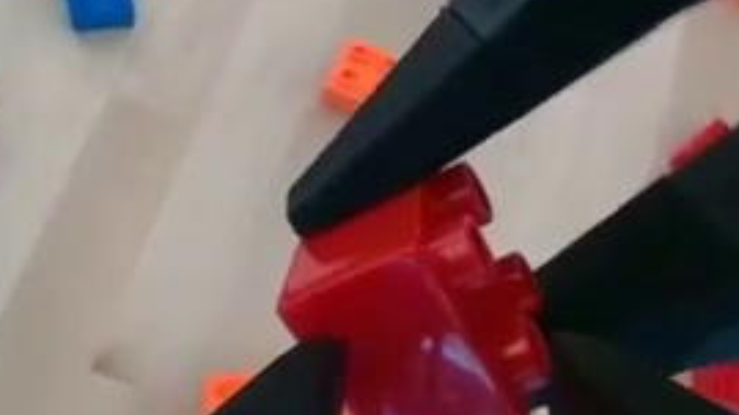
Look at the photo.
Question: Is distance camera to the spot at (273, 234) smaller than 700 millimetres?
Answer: Yes.

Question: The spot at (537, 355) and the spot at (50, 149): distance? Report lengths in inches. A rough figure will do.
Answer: 14 inches.

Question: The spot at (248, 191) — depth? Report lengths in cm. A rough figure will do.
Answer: 45 centimetres.

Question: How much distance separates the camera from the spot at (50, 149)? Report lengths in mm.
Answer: 433 millimetres.

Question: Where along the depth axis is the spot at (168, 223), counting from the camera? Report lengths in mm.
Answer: 433 millimetres.

